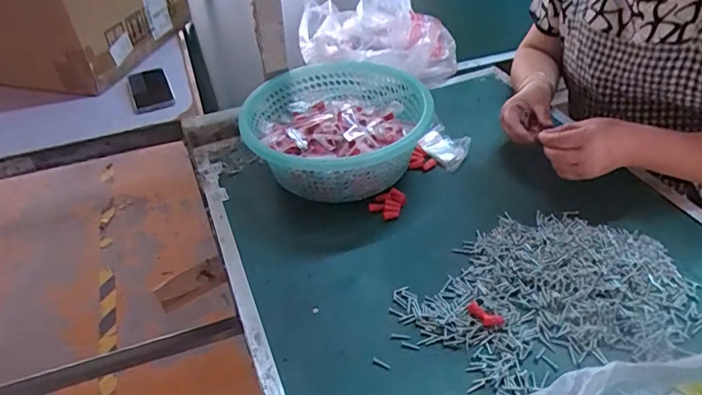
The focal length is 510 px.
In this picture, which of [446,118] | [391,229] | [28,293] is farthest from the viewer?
[28,293]

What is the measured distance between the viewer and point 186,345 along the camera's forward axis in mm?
1284

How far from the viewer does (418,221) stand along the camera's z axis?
696mm

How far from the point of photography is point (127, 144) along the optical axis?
0.884m

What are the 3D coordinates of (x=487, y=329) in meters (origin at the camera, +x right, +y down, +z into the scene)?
(0.148, 0.143, 0.552)

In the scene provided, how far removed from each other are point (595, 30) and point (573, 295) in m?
0.473

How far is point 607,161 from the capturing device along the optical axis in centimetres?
66.8

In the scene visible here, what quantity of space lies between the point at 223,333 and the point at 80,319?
0.579 m

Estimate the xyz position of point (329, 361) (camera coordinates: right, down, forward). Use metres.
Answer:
(-0.024, 0.175, 0.546)

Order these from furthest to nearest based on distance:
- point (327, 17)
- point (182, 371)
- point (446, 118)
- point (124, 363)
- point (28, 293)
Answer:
point (28, 293), point (182, 371), point (124, 363), point (327, 17), point (446, 118)

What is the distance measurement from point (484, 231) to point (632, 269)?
0.573 feet

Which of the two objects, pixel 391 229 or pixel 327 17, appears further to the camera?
pixel 327 17

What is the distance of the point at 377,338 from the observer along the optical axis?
0.560 meters

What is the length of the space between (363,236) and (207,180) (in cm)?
27.5

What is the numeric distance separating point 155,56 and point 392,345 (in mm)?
804

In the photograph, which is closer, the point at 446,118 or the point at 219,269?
the point at 446,118

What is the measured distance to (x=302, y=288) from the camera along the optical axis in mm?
622

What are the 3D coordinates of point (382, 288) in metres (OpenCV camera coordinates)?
(0.037, 0.108, 0.607)

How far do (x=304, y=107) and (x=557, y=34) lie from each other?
47.5 centimetres

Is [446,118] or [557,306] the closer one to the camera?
[557,306]

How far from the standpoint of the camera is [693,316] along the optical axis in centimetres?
55.8

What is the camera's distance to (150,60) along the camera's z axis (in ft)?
3.432

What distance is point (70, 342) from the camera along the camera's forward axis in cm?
152.4
